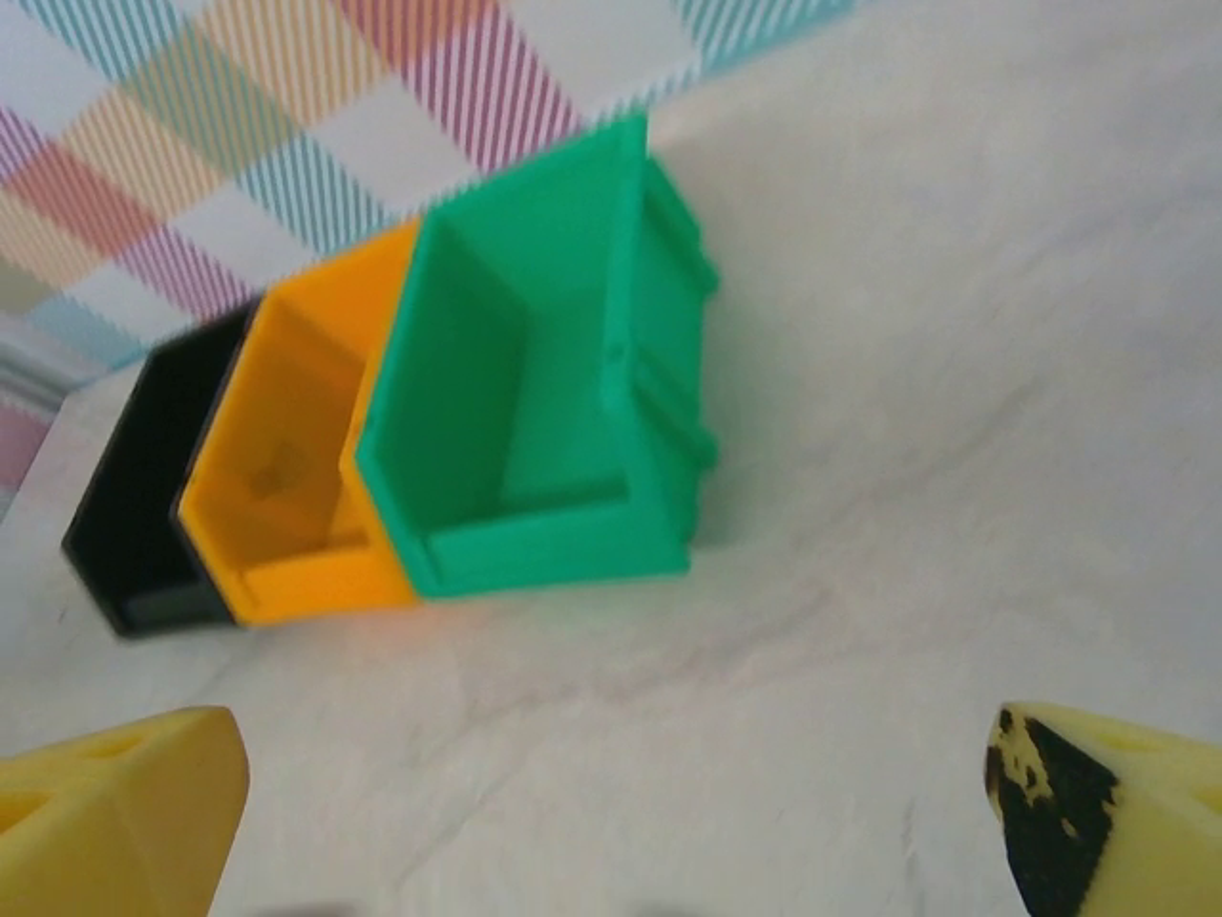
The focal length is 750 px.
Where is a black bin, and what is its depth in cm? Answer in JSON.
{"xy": [128, 553], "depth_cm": 43.5}
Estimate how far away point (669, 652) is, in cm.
27.1
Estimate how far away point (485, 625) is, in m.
0.324
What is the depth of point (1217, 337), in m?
0.221
